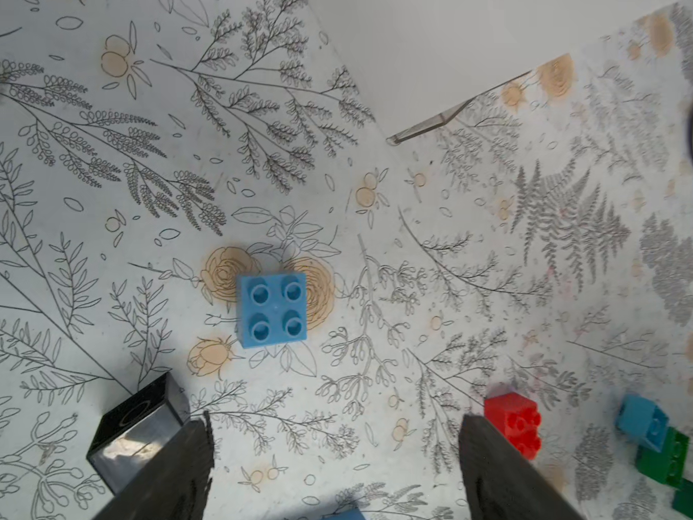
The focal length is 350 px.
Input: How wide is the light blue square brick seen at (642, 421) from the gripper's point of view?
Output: 4.3 cm
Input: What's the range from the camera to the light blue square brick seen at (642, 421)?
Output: 29.8 cm
